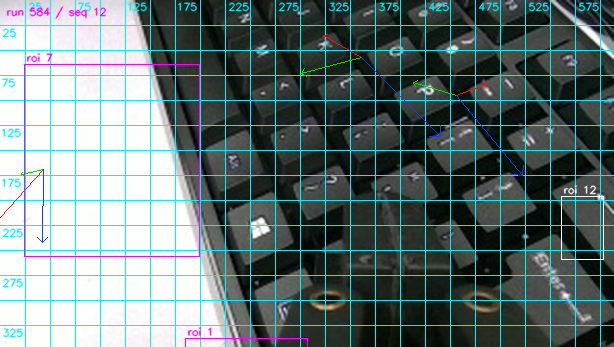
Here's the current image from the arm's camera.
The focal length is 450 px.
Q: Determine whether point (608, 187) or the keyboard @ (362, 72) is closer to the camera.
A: Comparing point (608, 187) with the keyboard @ (362, 72), the nearer to the camera is point (608, 187).
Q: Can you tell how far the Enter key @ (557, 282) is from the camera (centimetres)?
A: The camera is separated from the Enter key @ (557, 282) by 9.5cm.
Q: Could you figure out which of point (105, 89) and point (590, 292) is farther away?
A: Between point (105, 89) and point (590, 292), the more distant from the lens is point (105, 89).
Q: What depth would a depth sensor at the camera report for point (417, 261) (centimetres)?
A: In camera coordinates, point (417, 261) has a depth of 6.8cm.
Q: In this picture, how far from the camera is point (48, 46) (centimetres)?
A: The range from the camera to point (48, 46) is 20.5cm.
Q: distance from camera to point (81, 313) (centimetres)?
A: From where the picture was taken, point (81, 313) is about 13.5cm away.
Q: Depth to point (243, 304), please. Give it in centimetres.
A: The distance between the lens and point (243, 304) is 11.3cm.
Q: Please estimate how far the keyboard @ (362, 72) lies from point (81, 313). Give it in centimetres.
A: Straight-line distance, the keyboard @ (362, 72) to point (81, 313): 11.3cm.
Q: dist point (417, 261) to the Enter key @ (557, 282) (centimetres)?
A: distance from point (417, 261) to the Enter key @ (557, 282) is roughly 4.9cm
